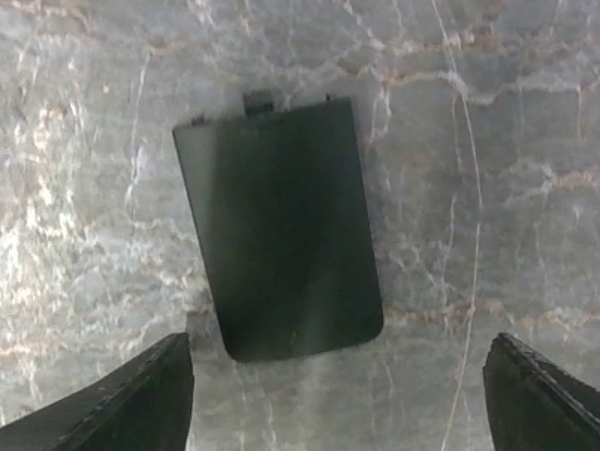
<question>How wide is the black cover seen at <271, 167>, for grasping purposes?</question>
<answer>Something like 1.5 in.</answer>
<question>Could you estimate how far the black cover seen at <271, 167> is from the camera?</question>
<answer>Roughly 5.5 in from the viewpoint.</answer>
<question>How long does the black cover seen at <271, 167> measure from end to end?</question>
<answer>2.3 in.</answer>
